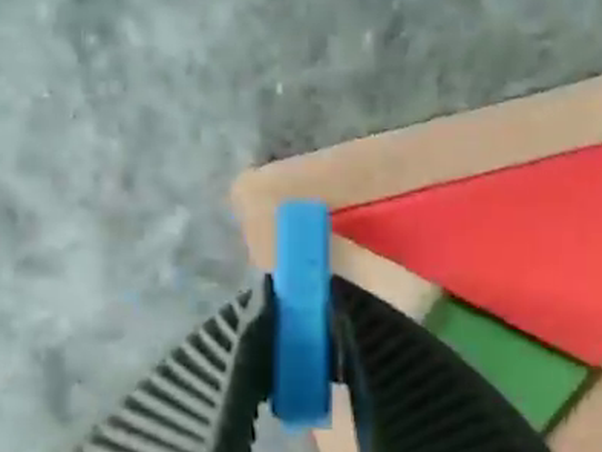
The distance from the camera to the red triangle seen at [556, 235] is 12.2 centimetres.
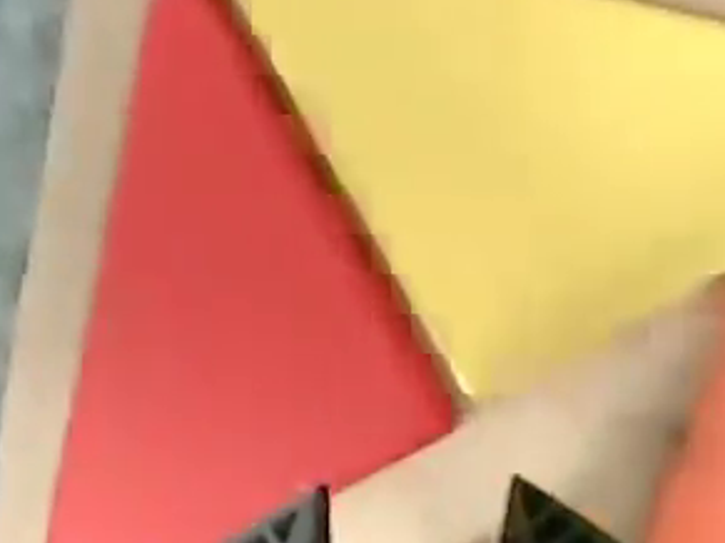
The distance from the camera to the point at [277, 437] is 13.9 centimetres.
